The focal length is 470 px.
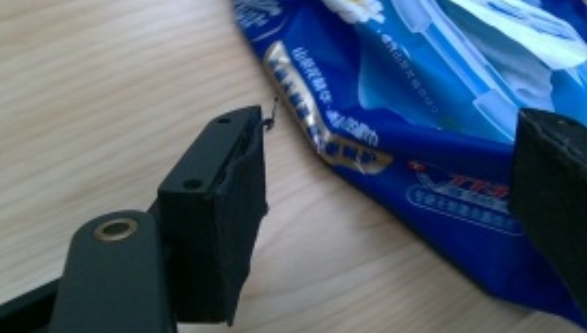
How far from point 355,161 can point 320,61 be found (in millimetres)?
35

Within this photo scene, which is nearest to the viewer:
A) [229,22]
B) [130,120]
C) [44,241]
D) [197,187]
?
[197,187]

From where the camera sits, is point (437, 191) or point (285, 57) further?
point (285, 57)

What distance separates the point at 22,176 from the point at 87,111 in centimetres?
2.6

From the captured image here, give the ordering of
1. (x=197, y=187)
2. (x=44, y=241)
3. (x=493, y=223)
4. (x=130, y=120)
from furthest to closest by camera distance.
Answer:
(x=130, y=120), (x=44, y=241), (x=493, y=223), (x=197, y=187)

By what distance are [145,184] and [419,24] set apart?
9.2 cm

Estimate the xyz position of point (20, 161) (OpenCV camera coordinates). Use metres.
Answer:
(-0.075, -0.002, 0.139)

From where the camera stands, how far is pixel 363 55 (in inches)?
5.47

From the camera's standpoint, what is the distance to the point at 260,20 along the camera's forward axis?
0.165 meters

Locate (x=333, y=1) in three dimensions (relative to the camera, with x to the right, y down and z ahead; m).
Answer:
(0.013, -0.053, 0.146)

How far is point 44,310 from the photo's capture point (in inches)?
2.68

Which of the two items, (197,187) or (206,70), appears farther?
(206,70)

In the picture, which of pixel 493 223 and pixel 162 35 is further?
pixel 162 35

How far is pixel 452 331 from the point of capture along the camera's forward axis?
123 mm

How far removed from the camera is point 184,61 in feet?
0.531

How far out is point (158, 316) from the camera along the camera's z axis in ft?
0.181

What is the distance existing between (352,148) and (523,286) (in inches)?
2.20

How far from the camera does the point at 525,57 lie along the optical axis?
135 millimetres

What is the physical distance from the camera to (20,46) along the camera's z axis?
15.9 centimetres

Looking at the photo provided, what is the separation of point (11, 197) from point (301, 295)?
8.1cm

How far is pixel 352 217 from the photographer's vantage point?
137 mm

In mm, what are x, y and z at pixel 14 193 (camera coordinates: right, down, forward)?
(-74, 7, 134)

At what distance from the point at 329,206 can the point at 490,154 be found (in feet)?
0.175
